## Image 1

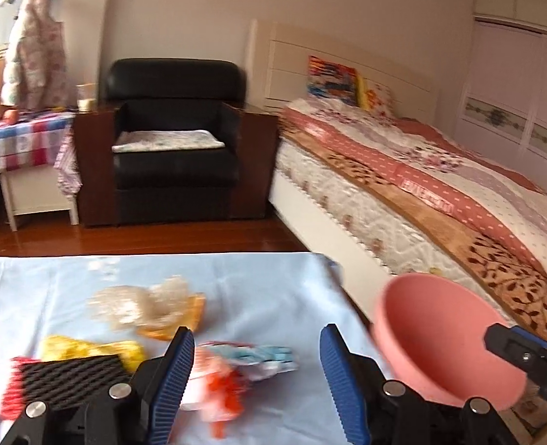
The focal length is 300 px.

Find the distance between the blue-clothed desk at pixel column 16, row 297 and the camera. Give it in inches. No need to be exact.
It's about 10 inches away.
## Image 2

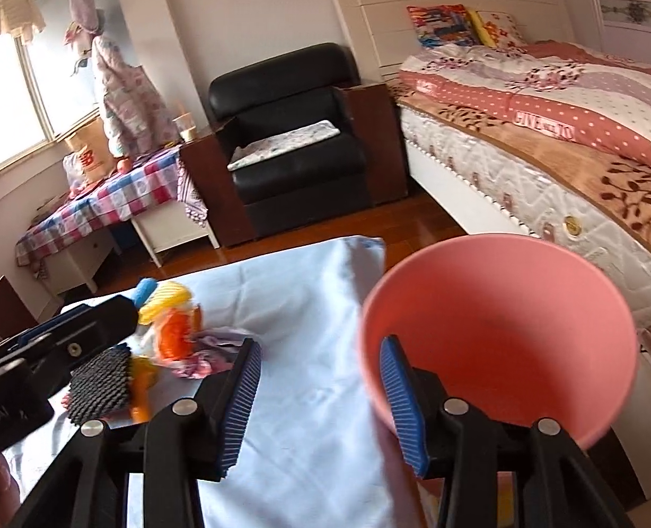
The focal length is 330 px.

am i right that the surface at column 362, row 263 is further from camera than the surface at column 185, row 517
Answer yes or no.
Yes.
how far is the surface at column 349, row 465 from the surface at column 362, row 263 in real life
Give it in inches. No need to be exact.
The distance is about 9 inches.
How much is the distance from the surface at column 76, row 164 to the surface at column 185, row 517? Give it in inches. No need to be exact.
They're about 83 inches apart.
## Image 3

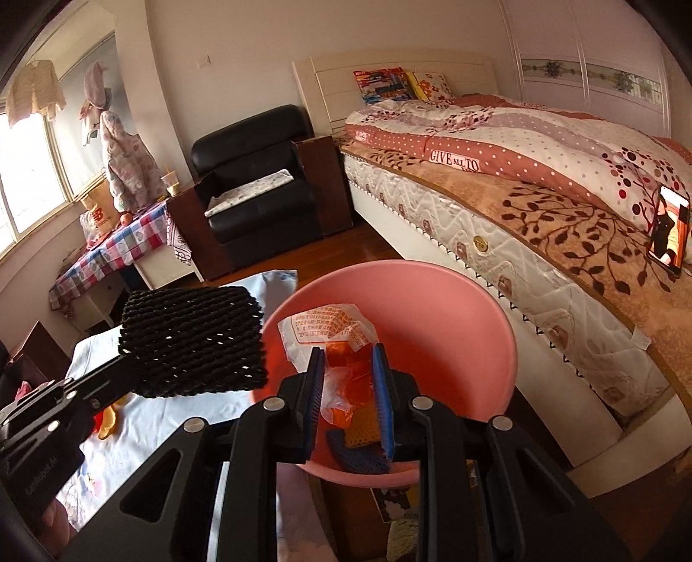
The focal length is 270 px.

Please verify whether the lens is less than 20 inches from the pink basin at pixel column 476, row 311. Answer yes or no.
Yes.
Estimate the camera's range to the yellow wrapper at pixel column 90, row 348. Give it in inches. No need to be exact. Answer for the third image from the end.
About 8 inches.
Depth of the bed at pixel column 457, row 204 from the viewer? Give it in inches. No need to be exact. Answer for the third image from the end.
26 inches or so.
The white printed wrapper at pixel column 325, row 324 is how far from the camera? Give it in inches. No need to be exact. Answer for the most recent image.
I'd say 5 inches.
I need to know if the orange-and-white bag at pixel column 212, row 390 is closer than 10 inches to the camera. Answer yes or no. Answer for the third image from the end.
Yes.
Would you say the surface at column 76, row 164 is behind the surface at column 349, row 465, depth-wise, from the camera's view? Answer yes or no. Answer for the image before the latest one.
Yes.
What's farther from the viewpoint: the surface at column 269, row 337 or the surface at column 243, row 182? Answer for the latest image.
The surface at column 243, row 182 is further away.
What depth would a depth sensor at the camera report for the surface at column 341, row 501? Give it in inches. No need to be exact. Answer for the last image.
It's roughly 11 inches from the lens.
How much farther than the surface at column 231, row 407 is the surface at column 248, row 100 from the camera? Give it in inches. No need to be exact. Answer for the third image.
by 49 inches
